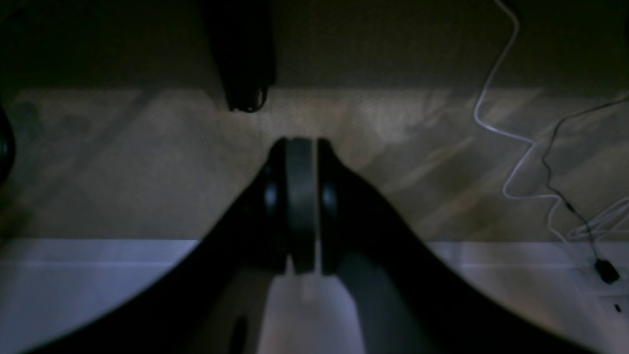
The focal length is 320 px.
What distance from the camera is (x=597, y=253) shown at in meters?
1.131

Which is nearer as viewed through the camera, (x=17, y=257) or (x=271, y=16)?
(x=271, y=16)

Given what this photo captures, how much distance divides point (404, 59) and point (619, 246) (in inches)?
44.93

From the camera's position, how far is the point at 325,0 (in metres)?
0.585

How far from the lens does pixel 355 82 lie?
704mm

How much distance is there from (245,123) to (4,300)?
1013 millimetres

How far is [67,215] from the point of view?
0.973 m

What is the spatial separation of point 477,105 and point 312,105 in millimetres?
385

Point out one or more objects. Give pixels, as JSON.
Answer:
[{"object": "thin white cord", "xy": [512, 135]}]

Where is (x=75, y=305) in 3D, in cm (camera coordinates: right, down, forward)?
(-76.8, 41.1, 100.6)

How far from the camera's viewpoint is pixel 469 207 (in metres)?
1.014

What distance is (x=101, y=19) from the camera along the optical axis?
23.08 inches

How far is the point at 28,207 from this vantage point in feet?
3.089

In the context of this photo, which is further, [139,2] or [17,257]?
[17,257]

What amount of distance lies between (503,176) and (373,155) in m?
0.398

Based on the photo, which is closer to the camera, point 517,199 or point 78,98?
point 78,98

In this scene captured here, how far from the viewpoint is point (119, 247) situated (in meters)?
1.085

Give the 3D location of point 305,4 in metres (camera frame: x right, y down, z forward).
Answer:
(-0.016, -0.311, 0.590)
